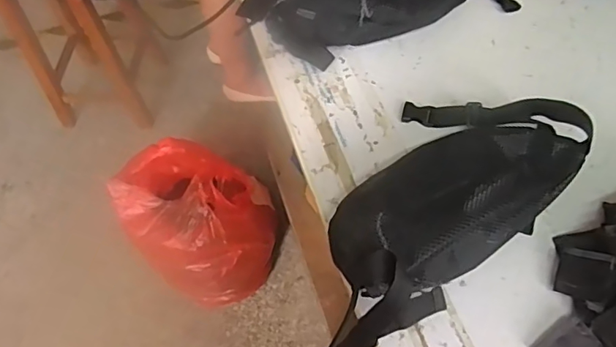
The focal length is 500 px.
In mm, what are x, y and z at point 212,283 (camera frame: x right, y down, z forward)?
(-228, 263, 1198)

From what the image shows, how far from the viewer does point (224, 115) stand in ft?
5.080

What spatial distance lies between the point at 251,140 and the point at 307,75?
91.1cm

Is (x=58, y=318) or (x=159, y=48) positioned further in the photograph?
(x=159, y=48)

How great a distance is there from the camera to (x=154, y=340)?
125.7cm

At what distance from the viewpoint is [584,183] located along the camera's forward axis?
59.4cm

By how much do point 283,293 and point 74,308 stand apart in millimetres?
554

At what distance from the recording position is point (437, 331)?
503 mm

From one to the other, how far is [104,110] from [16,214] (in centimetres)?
40.9

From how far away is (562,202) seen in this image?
1.907 ft

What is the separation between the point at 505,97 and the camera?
64.8cm

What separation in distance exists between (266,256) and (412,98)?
718 millimetres

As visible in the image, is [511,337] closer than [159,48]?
Yes

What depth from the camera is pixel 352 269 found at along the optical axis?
46.0cm

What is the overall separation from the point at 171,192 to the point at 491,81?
3.061 ft

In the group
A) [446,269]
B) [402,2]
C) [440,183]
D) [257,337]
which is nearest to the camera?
[446,269]

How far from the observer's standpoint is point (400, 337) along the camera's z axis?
1.644 ft

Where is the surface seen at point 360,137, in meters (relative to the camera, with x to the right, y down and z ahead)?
(0.065, -0.044, 0.626)

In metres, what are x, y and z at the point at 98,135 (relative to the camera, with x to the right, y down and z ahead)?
(-0.674, -0.124, 1.613)

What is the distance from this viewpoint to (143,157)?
117.0 cm

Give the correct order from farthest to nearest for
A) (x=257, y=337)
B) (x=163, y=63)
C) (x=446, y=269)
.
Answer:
1. (x=163, y=63)
2. (x=257, y=337)
3. (x=446, y=269)

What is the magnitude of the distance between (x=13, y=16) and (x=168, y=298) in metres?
0.798

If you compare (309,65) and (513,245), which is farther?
(309,65)
